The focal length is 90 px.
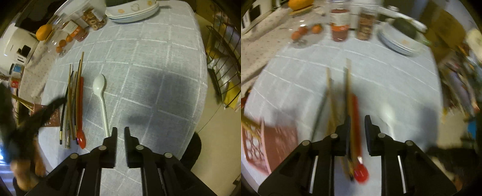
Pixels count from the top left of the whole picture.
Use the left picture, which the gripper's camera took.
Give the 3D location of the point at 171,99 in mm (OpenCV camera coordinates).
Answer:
(83, -12, 137)

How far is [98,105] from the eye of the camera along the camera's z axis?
19.5 centimetres

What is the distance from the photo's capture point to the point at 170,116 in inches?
5.28

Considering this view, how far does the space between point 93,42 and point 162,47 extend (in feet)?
0.681

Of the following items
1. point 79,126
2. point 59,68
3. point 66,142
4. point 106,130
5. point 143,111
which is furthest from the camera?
point 59,68

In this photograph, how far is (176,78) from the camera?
0.135 metres

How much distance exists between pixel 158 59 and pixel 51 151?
1.613 ft

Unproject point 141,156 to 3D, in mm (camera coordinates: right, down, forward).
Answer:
(17, 42, 68)

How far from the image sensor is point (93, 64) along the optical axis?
0.714 ft

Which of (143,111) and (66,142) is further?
(66,142)

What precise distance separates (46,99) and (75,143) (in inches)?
11.23

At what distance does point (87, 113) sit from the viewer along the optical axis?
20.6 centimetres

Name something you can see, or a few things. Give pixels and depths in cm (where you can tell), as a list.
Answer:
- wire rack (223, 60)
- white plastic spoon (100, 90): 19.1 cm

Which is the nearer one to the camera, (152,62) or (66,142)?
(152,62)

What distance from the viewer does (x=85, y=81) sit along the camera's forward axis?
223 mm

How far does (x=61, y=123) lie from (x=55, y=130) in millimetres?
64

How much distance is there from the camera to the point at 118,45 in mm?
192

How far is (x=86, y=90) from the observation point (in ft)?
0.711
